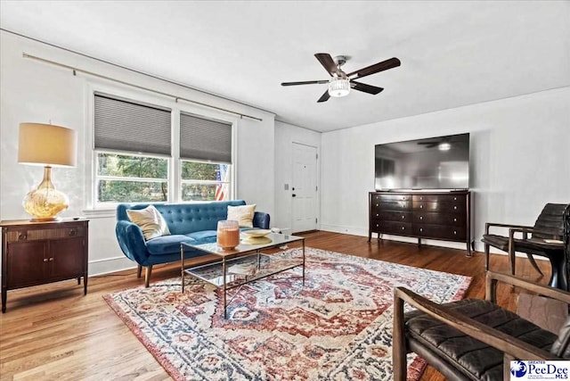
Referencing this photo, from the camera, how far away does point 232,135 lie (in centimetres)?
464

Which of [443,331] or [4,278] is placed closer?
[443,331]

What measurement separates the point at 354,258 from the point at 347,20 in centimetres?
299

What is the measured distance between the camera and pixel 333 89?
2818mm

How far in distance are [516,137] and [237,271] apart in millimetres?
4772

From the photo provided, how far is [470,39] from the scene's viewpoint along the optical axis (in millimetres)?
2639

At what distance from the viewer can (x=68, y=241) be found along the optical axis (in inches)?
100

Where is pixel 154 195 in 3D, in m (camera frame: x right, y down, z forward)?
(-1.86, 0.08, 3.75)

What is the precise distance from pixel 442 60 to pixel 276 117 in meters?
3.17

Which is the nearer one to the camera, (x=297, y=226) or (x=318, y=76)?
(x=318, y=76)

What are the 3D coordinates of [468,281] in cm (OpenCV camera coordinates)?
(205, 101, 293)

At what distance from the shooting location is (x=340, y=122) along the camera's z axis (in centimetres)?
583

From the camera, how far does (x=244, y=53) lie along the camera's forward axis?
293 cm

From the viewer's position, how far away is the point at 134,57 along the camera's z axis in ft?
10.1

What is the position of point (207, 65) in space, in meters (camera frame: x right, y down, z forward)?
(-0.95, -1.54, 3.25)

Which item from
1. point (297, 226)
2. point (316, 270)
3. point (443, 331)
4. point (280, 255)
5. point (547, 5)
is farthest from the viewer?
point (297, 226)

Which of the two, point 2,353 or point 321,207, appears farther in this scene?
point 321,207

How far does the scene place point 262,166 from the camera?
16.8 feet

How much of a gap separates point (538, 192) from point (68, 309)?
6.11 meters

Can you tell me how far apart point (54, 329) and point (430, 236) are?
497cm

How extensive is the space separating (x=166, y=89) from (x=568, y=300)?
436 centimetres

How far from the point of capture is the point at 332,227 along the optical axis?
6531 mm

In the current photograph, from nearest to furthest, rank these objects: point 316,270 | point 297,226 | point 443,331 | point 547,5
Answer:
point 443,331, point 547,5, point 316,270, point 297,226
